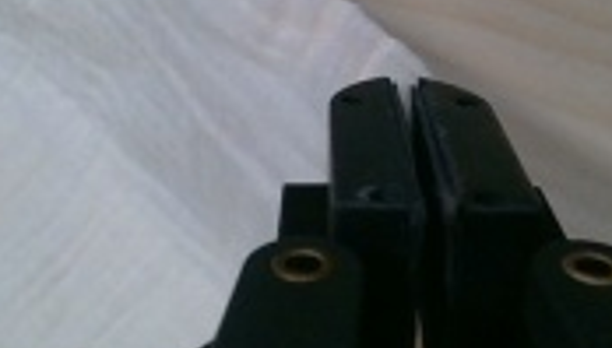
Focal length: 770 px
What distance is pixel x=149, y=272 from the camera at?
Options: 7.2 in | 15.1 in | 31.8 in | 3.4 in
7.2 in
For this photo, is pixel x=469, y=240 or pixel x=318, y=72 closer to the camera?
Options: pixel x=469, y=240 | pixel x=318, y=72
pixel x=469, y=240
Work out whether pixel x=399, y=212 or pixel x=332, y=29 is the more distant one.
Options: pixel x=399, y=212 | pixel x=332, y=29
pixel x=332, y=29
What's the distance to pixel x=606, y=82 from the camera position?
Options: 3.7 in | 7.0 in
7.0 in
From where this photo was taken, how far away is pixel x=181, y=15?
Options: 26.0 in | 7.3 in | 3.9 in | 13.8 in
7.3 in
